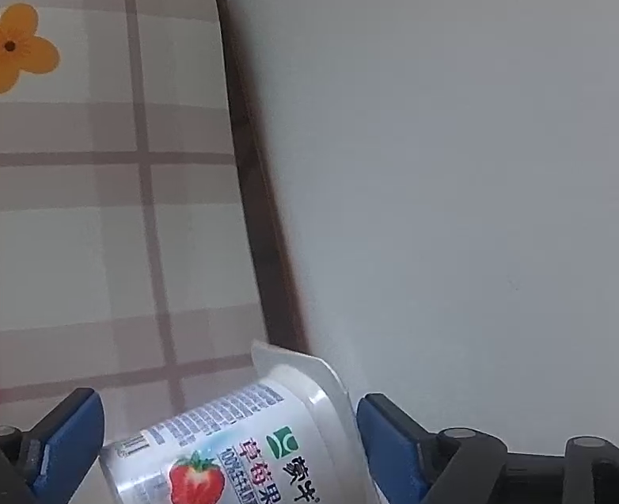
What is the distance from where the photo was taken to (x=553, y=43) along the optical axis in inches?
5.43

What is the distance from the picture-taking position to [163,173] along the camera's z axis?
0.182 m

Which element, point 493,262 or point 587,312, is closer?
point 587,312

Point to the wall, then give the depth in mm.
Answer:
(546, 100), 142 mm

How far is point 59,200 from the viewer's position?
16.1 centimetres

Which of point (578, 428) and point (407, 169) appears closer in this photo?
point (578, 428)

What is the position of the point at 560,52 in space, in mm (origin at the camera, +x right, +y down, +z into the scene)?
(65, -50, 137)

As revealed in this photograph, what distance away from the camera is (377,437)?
0.413 feet

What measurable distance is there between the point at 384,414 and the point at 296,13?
15.5cm

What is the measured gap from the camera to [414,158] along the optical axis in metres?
0.180

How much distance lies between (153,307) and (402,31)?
0.115 metres

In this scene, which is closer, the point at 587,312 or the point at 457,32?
the point at 587,312

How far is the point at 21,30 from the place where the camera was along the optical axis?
0.162 meters

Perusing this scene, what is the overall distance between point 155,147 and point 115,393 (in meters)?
0.077

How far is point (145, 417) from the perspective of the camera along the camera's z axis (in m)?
0.162

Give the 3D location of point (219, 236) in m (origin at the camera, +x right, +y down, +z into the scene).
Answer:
(-0.029, -0.005, 0.189)

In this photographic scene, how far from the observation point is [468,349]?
16.9 centimetres

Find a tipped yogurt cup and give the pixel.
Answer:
(241,472)

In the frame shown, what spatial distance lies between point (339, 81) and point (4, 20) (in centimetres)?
11.4
